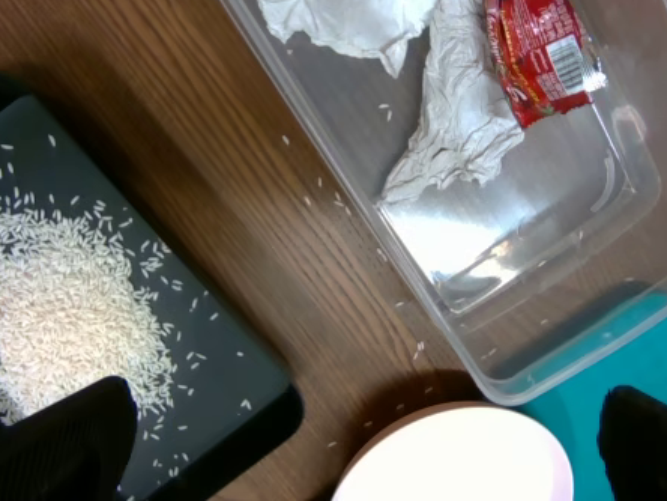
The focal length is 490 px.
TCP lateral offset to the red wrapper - 10.6 cm right
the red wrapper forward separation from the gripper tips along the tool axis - 22.6 cm
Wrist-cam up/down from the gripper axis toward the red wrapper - Up
